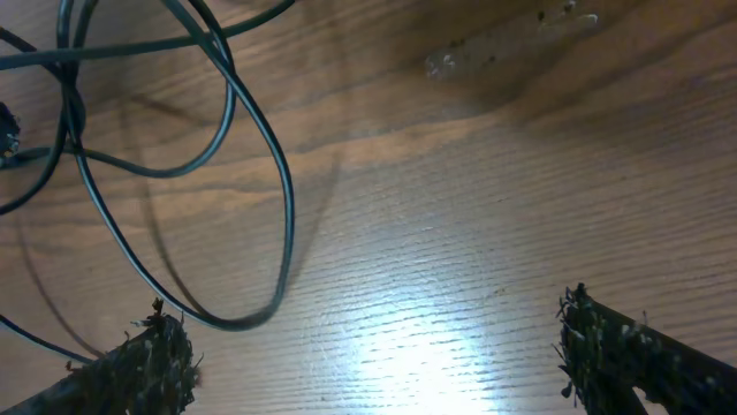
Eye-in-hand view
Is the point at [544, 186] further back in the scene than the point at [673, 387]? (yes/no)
Yes
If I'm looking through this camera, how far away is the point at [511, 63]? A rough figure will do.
Around 19 centimetres
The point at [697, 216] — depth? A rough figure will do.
Around 18 centimetres
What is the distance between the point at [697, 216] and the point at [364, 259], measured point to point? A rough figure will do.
Around 17 centimetres
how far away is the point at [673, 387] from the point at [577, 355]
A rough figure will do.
Around 2 centimetres
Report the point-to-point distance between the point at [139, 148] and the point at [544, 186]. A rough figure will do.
Around 25 centimetres
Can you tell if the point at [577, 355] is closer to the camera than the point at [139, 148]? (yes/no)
Yes
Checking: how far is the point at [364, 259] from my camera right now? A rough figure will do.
Around 22 centimetres
